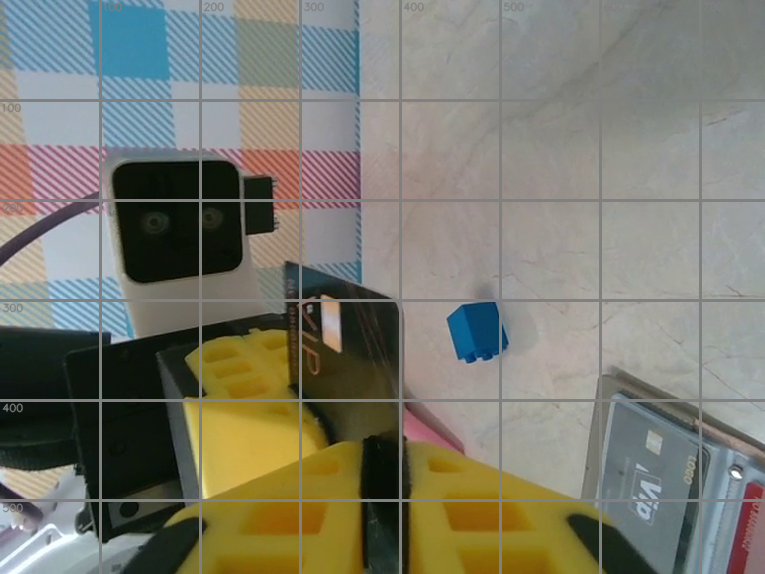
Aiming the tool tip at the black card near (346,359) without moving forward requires 1 centimeter to the left and 2 centimeters up.
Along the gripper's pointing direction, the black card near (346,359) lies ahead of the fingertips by 1 centimeter.
